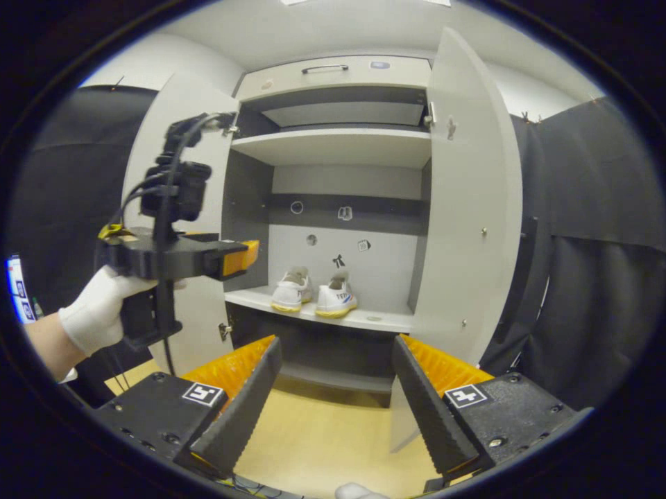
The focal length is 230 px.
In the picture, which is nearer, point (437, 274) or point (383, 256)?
point (437, 274)

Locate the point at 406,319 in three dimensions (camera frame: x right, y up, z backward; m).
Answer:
(0.176, -0.189, -0.486)

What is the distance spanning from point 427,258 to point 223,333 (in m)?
0.533

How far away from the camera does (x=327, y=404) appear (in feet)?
1.581

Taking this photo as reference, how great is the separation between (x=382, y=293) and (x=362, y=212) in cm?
30.5

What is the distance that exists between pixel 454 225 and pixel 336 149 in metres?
0.387

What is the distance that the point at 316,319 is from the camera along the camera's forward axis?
18.82 inches

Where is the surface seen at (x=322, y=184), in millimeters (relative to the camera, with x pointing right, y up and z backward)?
(-36, 240, -697)

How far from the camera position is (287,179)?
720mm

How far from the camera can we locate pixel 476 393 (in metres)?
0.059

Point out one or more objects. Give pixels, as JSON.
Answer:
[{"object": "handle", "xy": [324, 68]}, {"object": "yellowish wood floor", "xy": [320, 443]}]

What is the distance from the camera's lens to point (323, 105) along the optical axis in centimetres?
50.5

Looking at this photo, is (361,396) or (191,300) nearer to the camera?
(191,300)

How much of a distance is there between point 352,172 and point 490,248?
1.925ft

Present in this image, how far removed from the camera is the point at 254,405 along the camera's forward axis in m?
0.080

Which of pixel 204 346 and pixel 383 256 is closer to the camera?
pixel 204 346

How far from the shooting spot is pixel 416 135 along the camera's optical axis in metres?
0.364

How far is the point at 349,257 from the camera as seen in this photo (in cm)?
71.2
